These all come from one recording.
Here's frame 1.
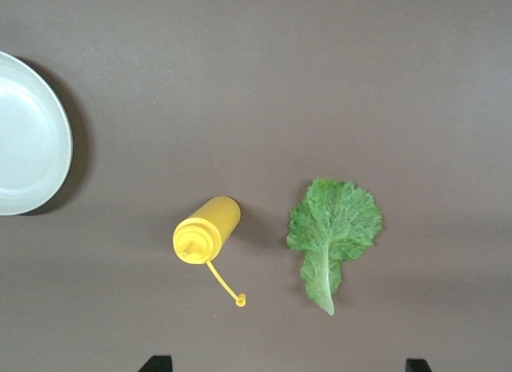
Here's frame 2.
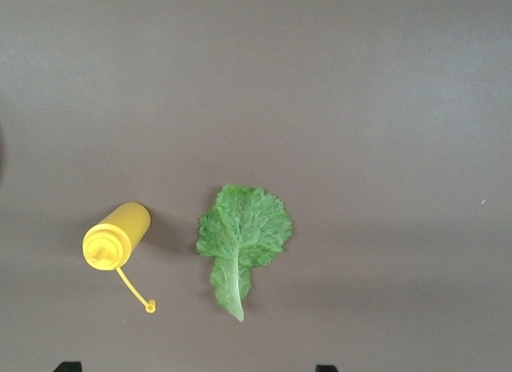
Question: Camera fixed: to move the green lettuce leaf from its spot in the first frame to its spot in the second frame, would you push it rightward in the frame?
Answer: No

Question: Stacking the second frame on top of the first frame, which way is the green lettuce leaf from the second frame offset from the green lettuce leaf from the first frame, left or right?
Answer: Left

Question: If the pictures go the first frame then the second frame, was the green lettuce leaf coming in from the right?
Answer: Yes

